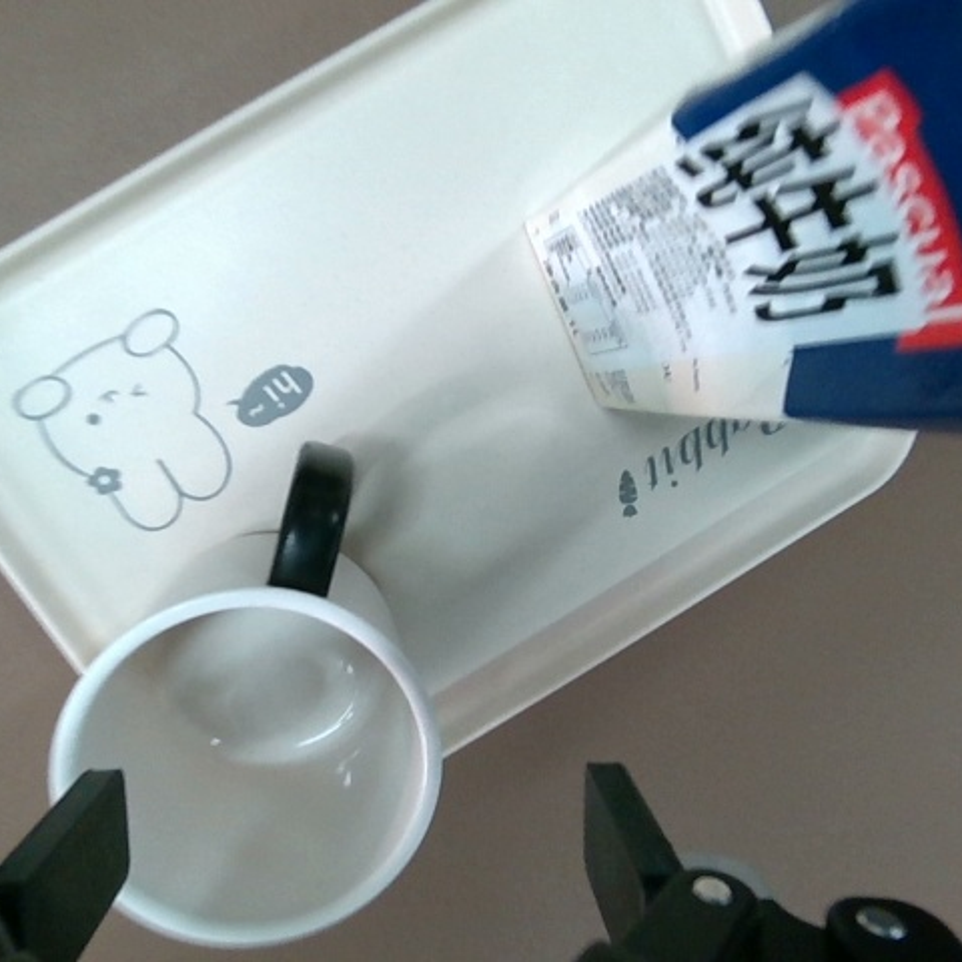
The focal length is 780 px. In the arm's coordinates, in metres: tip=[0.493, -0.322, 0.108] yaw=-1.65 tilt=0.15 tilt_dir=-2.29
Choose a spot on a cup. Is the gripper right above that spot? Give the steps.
Cup: pixel (247, 766)
Where the gripper would land: (342, 608)
Offset right in the image ≈ -0.035 m
Offset up in the image ≈ -0.049 m
Image right, in the arm's axes = (cos(yaw), sin(yaw)) = (cos(-1.65), sin(-1.65)) = (-0.079, -0.997)
Image up, in the arm's axes = (-sin(yaw), cos(yaw)) = (0.997, -0.079)
Move = offset right · image right + offset up · image up = -0.035 · (-0.079, -0.997) + (-0.049) · (0.997, -0.079) = (-0.046, 0.039) m
New position = tip + move = (0.493, -0.322) + (-0.046, 0.039) = (0.447, -0.283) m
Distance to move = √((-0.046)² + 0.039²) = 0.060 m
Lined up (within 0.02 m)? 0.060 ≥ 0.02, so no
